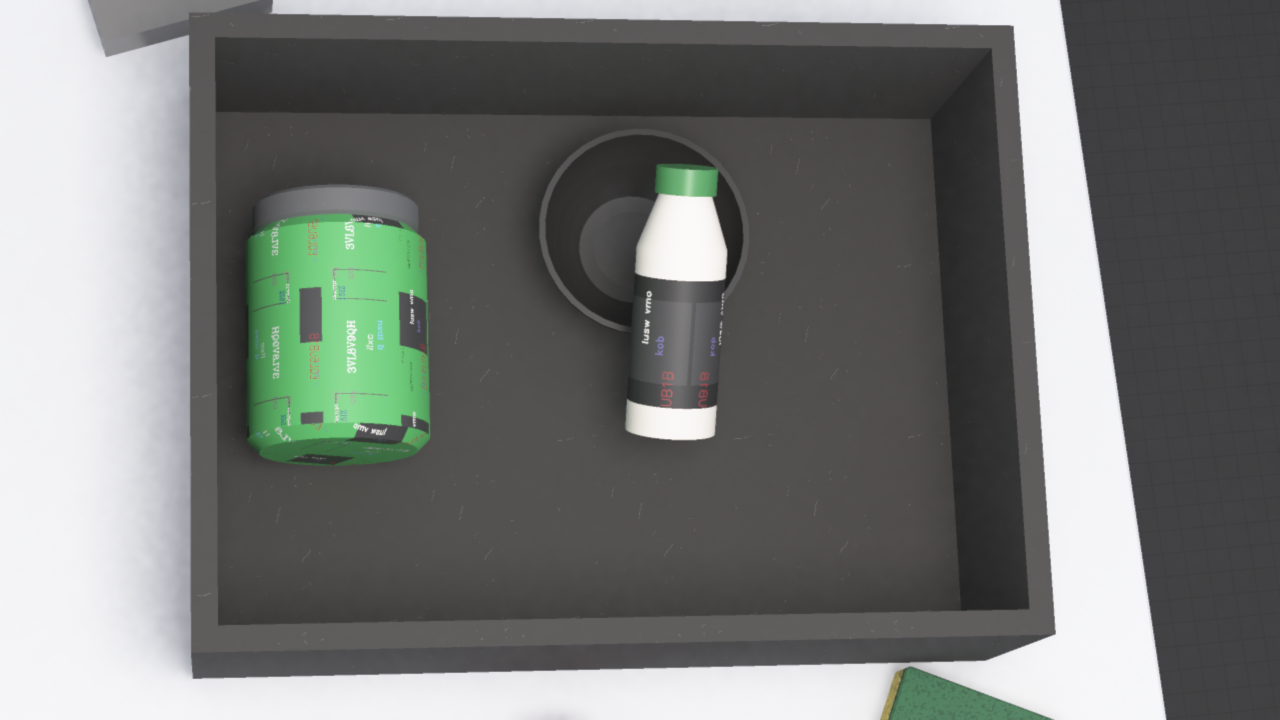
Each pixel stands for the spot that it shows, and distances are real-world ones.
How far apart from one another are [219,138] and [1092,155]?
114.1 cm

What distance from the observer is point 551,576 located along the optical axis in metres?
1.354

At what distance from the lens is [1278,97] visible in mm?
2379

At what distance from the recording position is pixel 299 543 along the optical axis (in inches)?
52.69

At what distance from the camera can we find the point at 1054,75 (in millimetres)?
1457

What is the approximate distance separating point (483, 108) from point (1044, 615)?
0.387m

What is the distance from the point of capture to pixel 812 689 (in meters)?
1.365

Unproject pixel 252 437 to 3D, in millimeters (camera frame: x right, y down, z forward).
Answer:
(-185, 37, 1289)

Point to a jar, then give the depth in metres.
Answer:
(336, 327), 1.274 metres

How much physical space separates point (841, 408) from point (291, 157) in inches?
12.22

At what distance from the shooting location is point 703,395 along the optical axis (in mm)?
1313

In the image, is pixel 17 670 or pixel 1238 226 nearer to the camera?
pixel 17 670

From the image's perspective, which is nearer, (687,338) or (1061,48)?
(687,338)

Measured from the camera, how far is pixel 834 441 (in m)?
1.392

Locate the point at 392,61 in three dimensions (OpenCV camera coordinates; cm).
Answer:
(-12.0, -14.5, 131.0)

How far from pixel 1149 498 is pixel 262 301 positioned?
46.17 inches

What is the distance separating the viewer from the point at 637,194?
139.8cm

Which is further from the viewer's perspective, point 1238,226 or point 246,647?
point 1238,226
